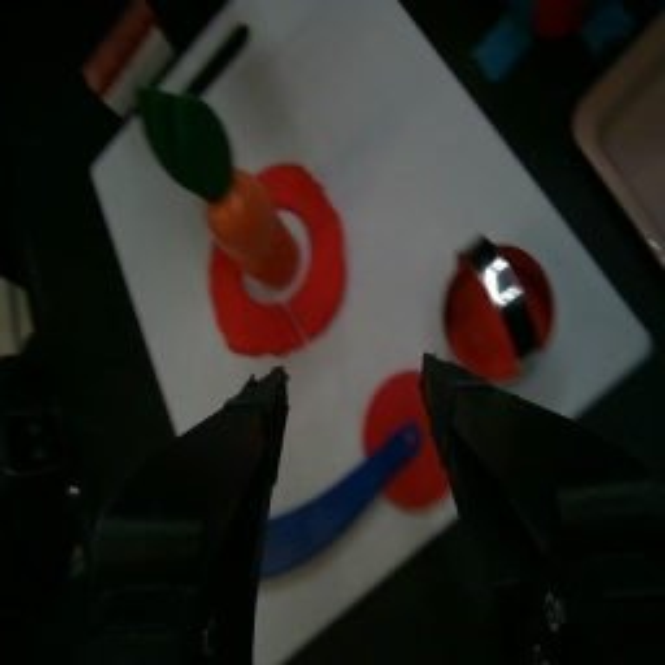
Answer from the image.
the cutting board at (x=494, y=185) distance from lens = 25.9 cm.
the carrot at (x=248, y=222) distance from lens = 24.0 cm.
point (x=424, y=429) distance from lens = 24.8 cm.
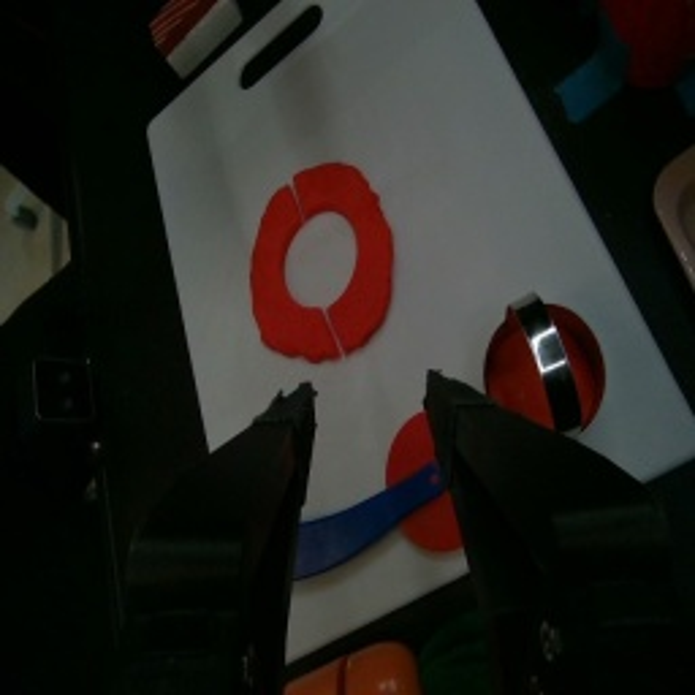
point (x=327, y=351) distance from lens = 29.5 cm.
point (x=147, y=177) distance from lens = 41.1 cm.
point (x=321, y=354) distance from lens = 29.6 cm.
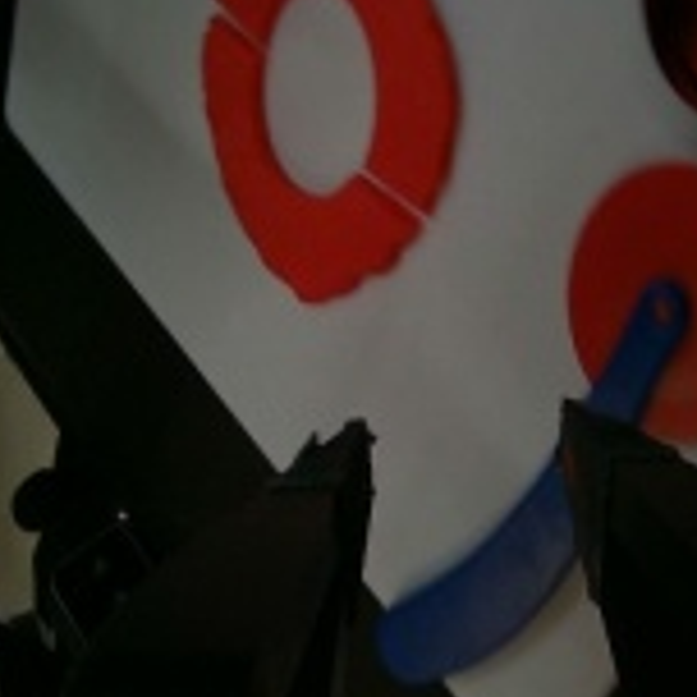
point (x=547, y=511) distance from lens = 23.0 cm.
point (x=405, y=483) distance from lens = 28.0 cm.
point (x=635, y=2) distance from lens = 19.5 cm.
